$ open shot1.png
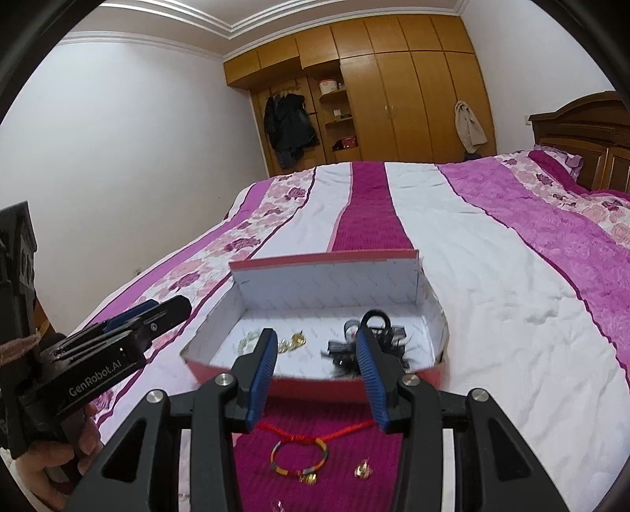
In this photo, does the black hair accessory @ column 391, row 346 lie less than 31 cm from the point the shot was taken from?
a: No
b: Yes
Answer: b
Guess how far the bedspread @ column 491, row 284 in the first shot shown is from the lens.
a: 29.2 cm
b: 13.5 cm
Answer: a
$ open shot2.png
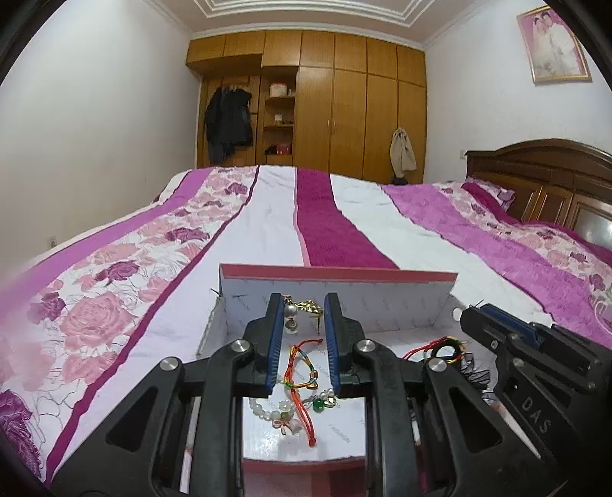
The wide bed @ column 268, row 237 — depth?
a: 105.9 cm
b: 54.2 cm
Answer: b
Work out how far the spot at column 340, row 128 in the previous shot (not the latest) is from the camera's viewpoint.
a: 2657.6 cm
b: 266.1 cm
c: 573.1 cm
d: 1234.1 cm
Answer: b
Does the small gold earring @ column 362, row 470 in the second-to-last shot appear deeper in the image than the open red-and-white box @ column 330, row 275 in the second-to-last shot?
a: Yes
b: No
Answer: b
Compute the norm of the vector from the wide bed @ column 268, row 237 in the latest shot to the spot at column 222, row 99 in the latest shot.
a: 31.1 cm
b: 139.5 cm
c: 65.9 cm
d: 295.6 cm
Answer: d
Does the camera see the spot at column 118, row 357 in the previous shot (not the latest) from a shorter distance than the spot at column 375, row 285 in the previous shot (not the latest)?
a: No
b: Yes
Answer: b
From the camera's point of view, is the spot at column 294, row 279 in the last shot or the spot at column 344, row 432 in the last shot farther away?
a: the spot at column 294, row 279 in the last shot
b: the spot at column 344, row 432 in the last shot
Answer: a
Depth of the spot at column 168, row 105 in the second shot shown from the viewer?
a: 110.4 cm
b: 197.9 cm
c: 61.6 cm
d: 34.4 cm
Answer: b
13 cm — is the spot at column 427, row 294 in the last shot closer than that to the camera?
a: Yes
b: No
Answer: b
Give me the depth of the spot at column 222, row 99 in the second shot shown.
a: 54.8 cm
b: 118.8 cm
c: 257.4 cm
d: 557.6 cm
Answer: c
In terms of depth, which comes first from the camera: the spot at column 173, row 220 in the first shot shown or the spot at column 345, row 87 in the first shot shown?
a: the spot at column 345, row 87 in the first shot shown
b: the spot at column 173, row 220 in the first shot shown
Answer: b
